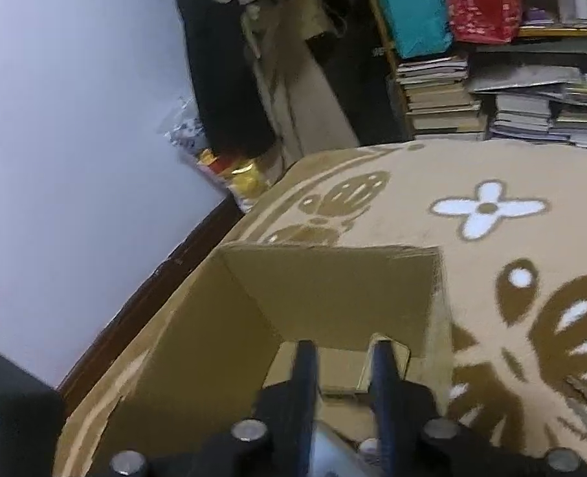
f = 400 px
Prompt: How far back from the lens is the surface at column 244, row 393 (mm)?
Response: 271 millimetres, roughly.

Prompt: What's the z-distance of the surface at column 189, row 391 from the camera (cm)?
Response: It's 22.6 centimetres away.

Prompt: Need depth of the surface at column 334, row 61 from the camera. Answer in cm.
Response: Roughly 105.7 centimetres.

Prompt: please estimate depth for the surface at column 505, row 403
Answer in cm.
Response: The depth is 20.9 centimetres.

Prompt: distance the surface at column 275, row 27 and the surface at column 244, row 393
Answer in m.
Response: Just about 0.944 metres.

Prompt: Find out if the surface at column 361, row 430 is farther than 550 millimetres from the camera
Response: No

